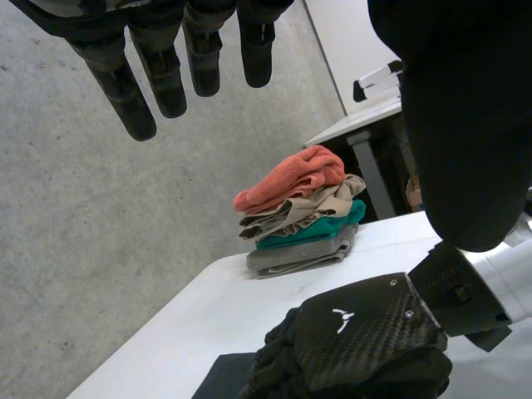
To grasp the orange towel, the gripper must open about sixty-eight millimetres.
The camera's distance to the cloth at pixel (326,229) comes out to five hundred eighty-three millimetres.
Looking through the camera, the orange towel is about six hundred twelve millimetres away.
